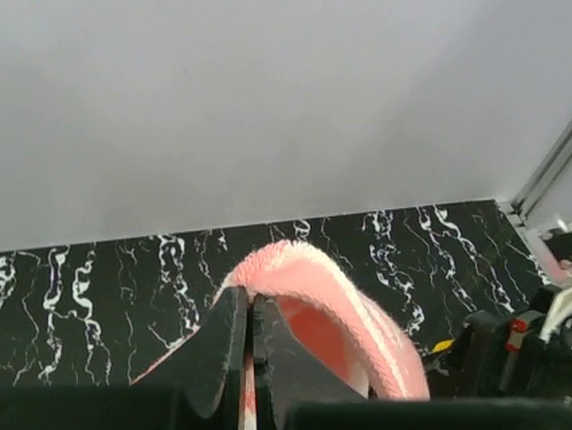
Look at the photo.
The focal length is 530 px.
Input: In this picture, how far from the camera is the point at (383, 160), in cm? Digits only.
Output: 81.8
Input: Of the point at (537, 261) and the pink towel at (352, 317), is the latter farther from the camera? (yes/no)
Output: no
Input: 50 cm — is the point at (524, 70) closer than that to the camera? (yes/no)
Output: no
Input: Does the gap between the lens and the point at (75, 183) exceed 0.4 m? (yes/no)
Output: yes
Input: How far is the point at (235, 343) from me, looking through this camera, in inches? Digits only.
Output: 3.9
